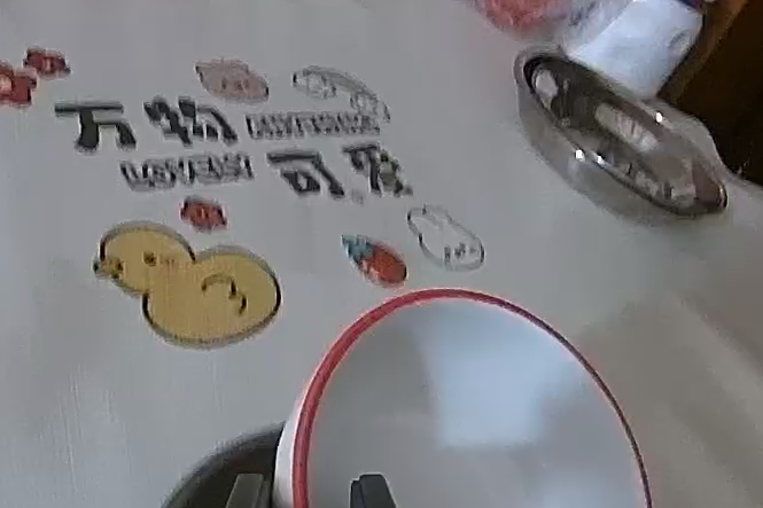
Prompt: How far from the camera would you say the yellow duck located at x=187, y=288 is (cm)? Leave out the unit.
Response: 31.4

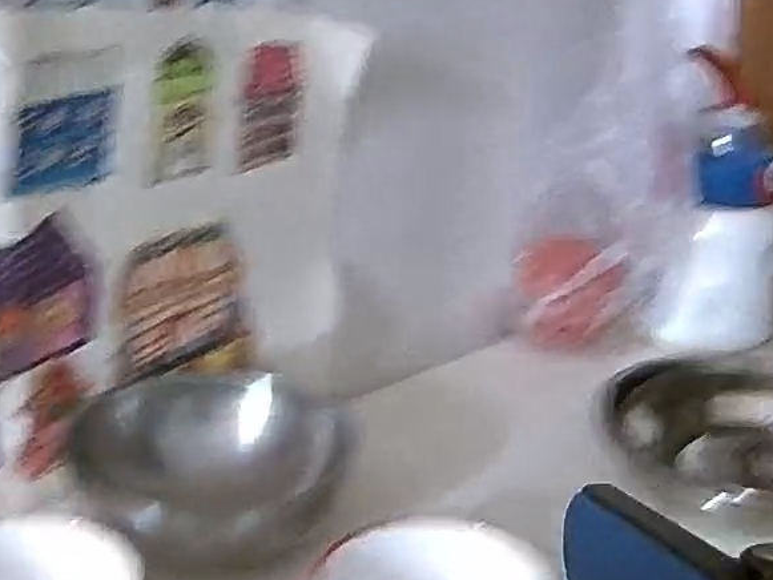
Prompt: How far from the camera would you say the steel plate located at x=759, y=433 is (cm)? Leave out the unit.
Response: 47.7

